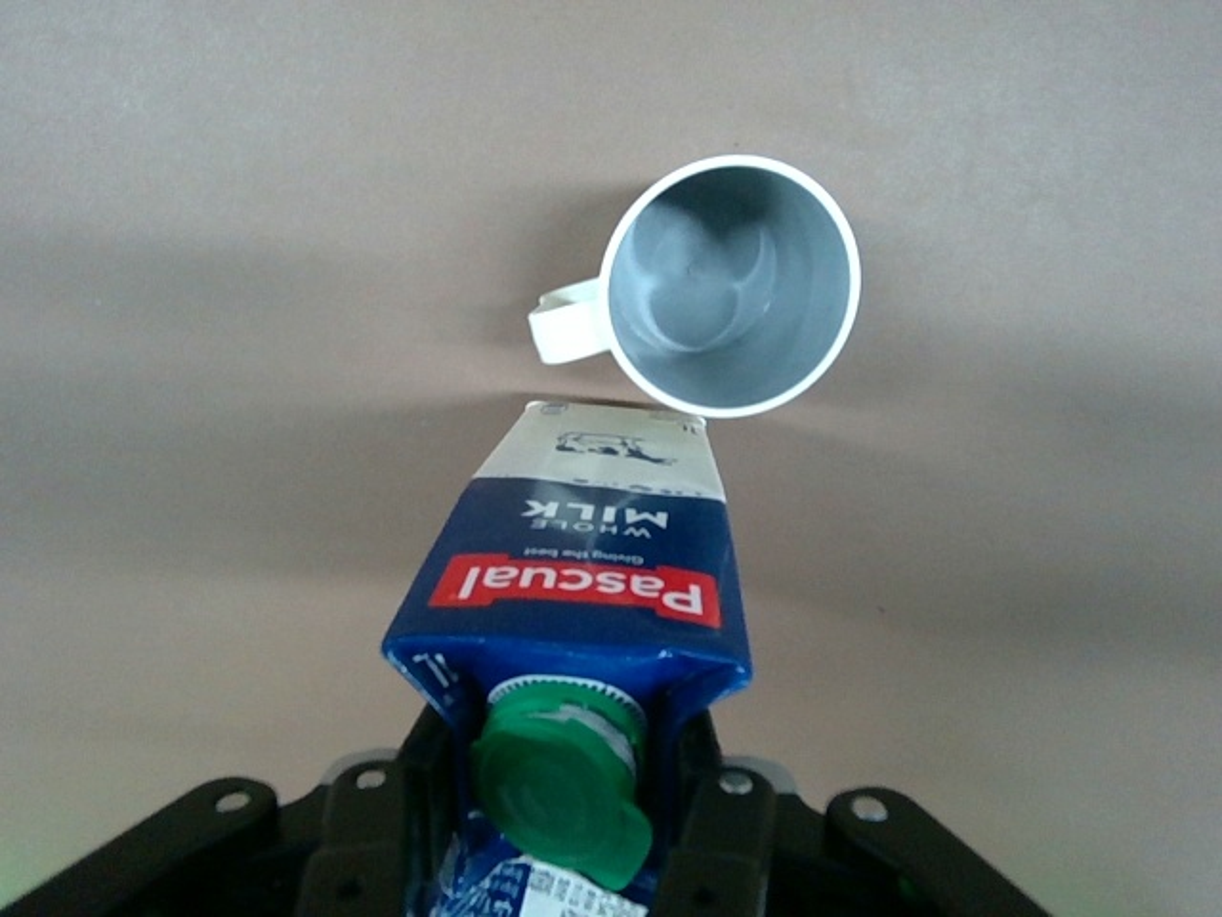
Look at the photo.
Check this for me: is the green cap at pixel [558, 746] narrower than 5cm? Reply YES or NO. YES
Which vertical direction in the frame gets the green cap at pixel [558, 746] over to the cup? up
Along the camera's depth axis, is the green cap at pixel [558, 746] closer or farther than the cup? closer
